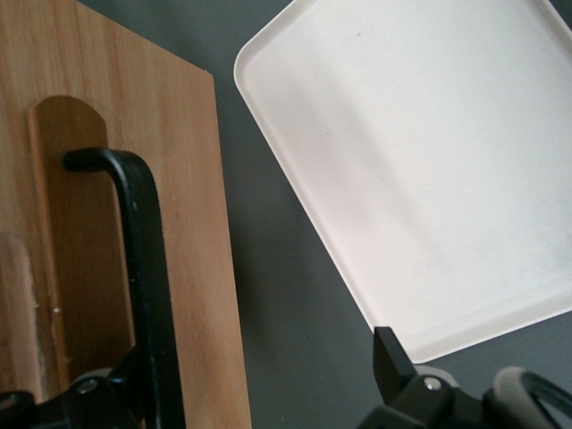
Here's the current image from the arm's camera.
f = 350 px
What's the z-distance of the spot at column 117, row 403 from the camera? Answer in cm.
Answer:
The spot at column 117, row 403 sits about 9.2 cm away.
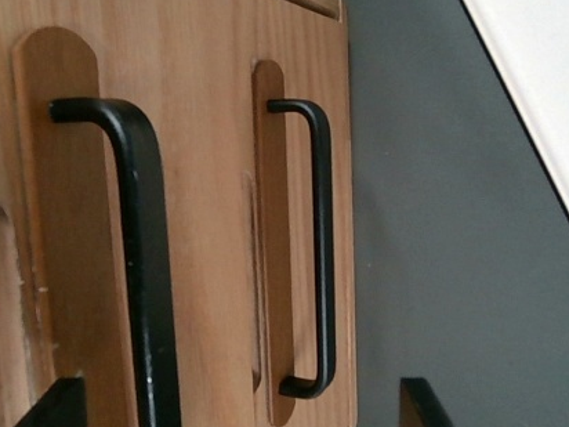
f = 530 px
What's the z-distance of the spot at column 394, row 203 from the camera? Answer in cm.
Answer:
The spot at column 394, row 203 sits about 40.1 cm away.
